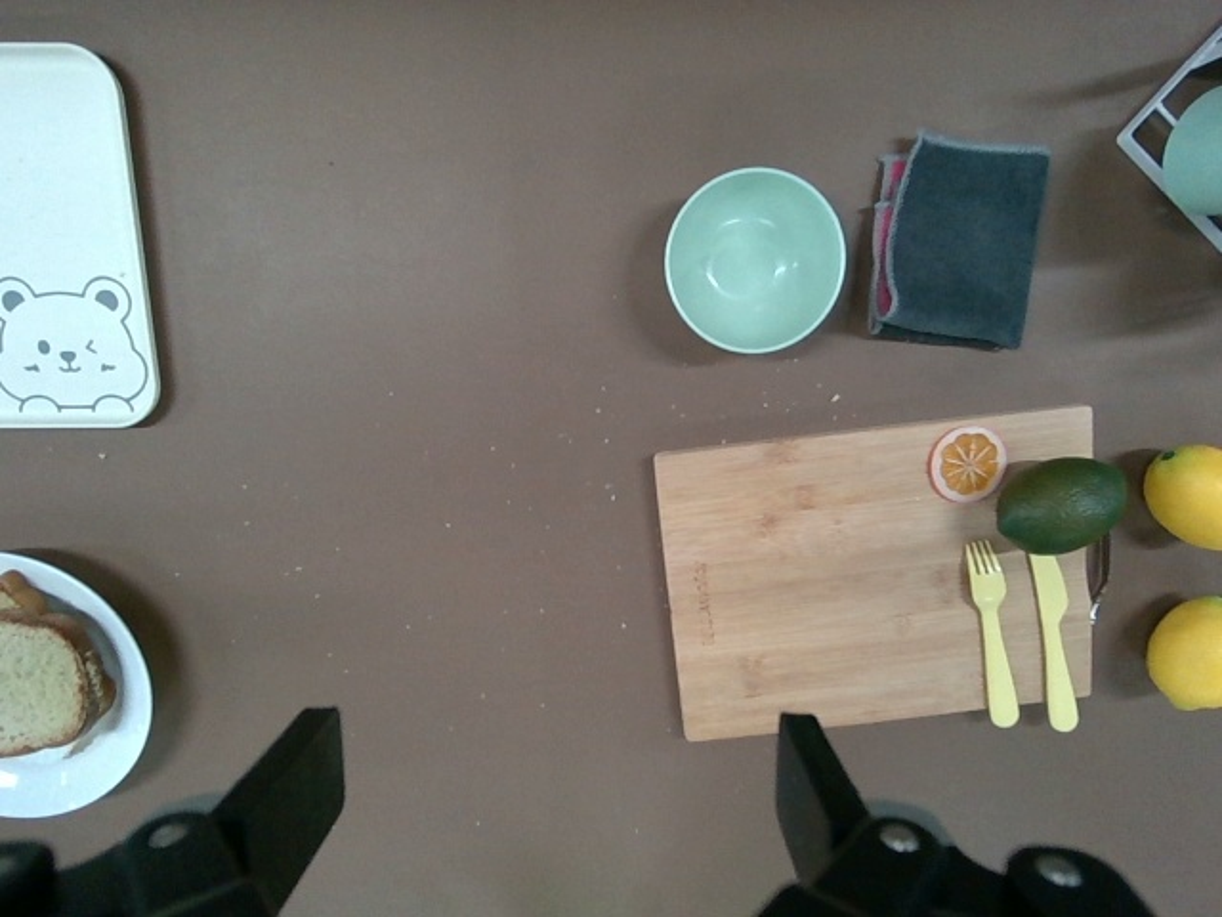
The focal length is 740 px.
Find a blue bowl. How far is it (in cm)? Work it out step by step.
Location: (757, 237)
Opposite edges: (755, 169), (755, 352)
Size in the image = 352 - 169 = 183 px
Actual size: about 12.1 cm
Depth = focal length * actual size / size in the image = 740 * 12.1 / 183 = 48.9 cm
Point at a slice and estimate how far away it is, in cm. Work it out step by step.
Location: (969, 457)
Opposite edges: (930, 464), (1005, 464)
Size in the image = 1005 - 930 = 75 px
Actual size: about 5.6 cm
Depth = focal length * actual size / size in the image = 740 * 5.6 / 75 = 55.3 cm
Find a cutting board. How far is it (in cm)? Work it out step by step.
Location: (812, 549)
Opposite edges: (871, 429), (902, 716)
Size in the image = sqrt((902 - 871)^2 + (716 - 429)^2) = 289 px
Actual size: about 23.6 cm
Depth = focal length * actual size / size in the image = 740 * 23.6 / 289 = 60.4 cm
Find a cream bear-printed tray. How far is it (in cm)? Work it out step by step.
Location: (79, 354)
Opposite edges: (79, 48), (79, 426)
Size in the image = 426 - 48 = 378 px
Actual size: about 27.1 cm
Depth = focal length * actual size / size in the image = 740 * 27.1 / 378 = 53.1 cm
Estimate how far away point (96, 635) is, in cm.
57.1
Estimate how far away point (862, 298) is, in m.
0.547
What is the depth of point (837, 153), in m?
0.530
